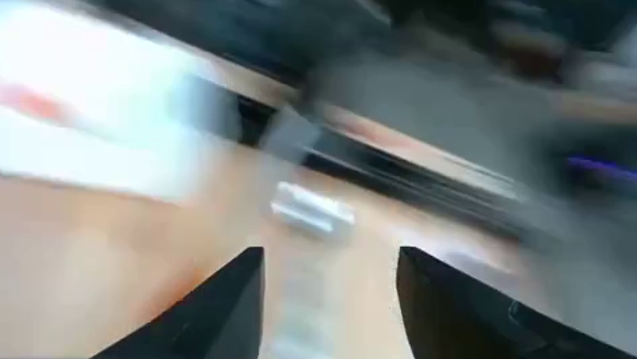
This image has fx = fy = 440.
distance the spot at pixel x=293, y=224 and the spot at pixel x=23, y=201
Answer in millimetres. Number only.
232
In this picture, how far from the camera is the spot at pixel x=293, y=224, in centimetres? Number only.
44.1
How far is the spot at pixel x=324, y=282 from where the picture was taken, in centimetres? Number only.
40.2
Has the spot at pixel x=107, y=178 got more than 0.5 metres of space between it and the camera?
nope
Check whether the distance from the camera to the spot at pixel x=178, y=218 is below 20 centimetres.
nope
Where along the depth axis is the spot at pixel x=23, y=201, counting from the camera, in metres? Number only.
0.317
